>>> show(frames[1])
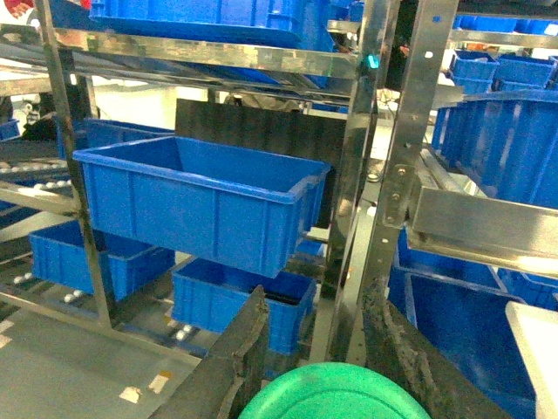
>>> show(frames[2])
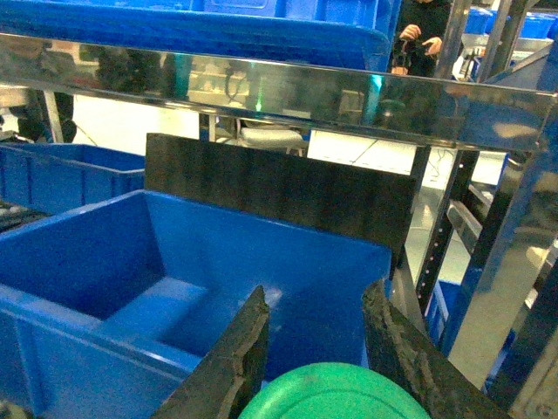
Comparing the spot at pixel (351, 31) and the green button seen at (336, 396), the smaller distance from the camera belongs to the green button seen at (336, 396).
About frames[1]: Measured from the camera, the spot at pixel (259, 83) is 85.0 cm away.
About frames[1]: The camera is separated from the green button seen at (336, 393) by 7.1 cm.
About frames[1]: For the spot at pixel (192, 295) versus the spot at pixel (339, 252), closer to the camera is the spot at pixel (339, 252).
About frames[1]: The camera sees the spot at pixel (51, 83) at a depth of 76.6 cm.
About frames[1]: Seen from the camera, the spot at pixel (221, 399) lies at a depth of 6.1 cm.
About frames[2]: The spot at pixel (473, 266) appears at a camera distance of 28.0 cm.
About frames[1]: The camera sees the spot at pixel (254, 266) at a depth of 65.2 cm.
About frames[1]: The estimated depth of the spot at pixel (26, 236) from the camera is 141.0 cm.
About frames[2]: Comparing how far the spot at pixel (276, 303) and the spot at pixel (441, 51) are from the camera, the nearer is the spot at pixel (276, 303).
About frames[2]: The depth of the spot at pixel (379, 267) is 53.4 cm.
